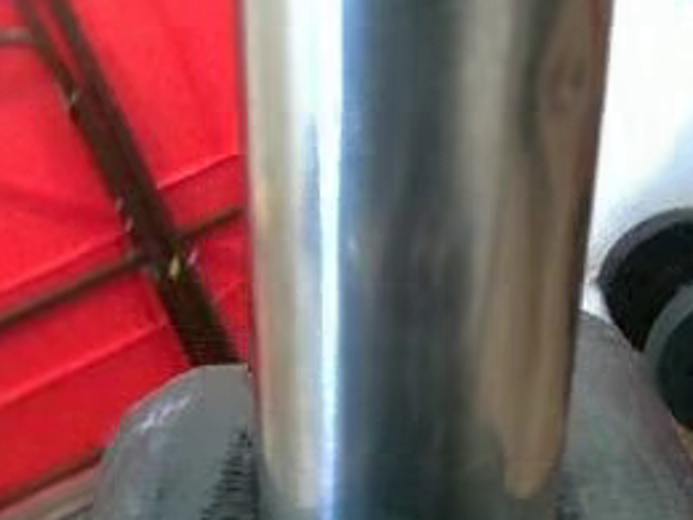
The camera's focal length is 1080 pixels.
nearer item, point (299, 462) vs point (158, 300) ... Point (299, 462).
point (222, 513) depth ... 6.9 centimetres.
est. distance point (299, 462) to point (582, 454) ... 2.2 centimetres.
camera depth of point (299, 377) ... 6.1 centimetres.
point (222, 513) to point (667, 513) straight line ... 2.8 centimetres.
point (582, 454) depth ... 7.5 centimetres.
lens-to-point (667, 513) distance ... 7.0 centimetres.
